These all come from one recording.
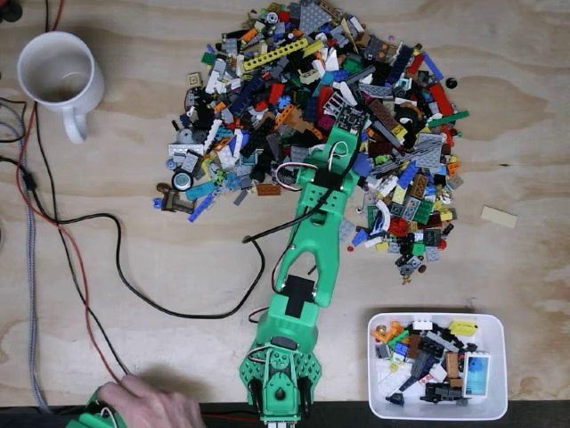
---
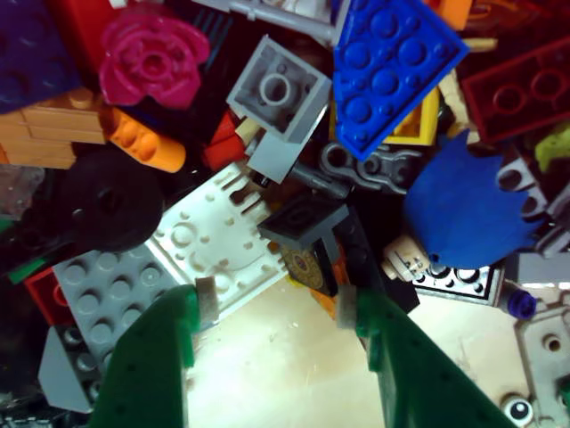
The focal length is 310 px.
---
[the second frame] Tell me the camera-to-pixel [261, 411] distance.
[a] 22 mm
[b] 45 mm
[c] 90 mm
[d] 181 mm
[c]
